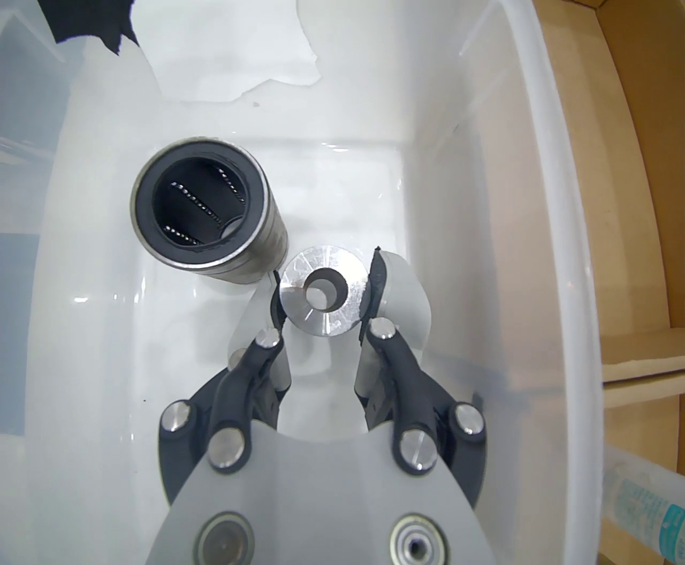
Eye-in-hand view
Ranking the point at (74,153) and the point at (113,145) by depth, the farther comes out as the point at (113,145).
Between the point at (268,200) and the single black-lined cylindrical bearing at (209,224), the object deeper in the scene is the single black-lined cylindrical bearing at (209,224).
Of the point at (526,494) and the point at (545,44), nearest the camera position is the point at (526,494).
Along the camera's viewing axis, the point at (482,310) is 100 millimetres out.
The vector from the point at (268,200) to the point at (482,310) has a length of 93 millimetres.
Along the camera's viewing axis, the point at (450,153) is 122 millimetres out.
